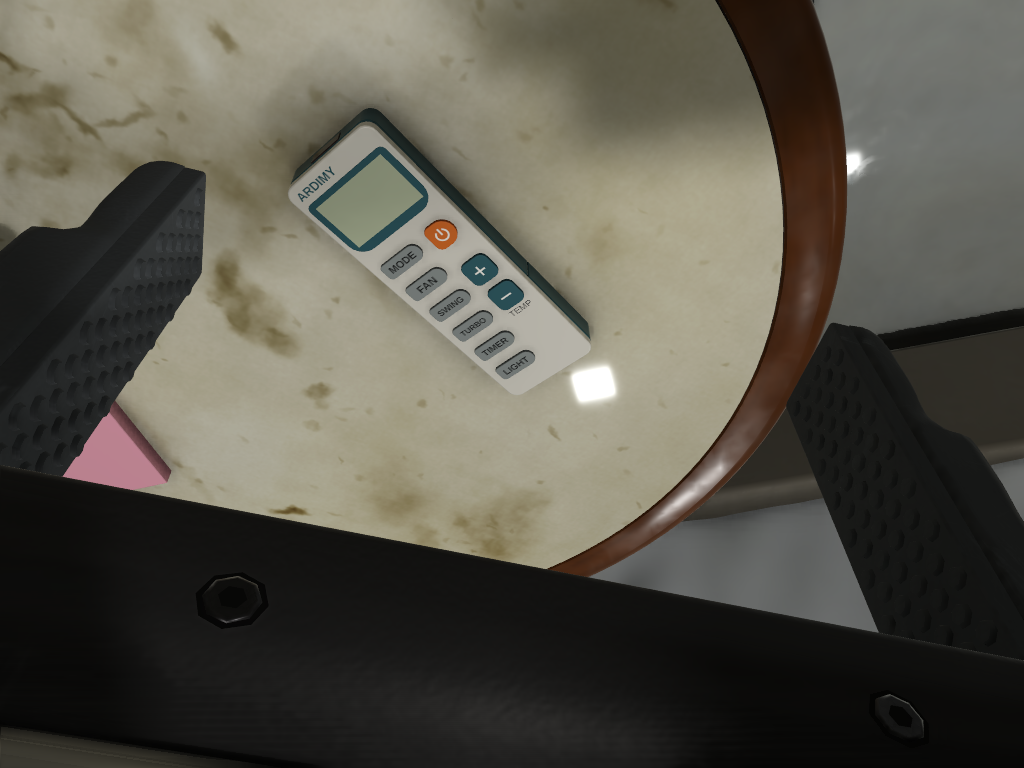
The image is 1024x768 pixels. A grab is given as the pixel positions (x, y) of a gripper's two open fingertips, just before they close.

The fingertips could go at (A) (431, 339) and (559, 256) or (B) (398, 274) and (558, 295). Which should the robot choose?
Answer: A

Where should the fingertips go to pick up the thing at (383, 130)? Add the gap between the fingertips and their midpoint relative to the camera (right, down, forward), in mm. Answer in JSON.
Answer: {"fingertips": [[395, 301], [511, 216]], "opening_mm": 78, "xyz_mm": [-30, -62, 422]}

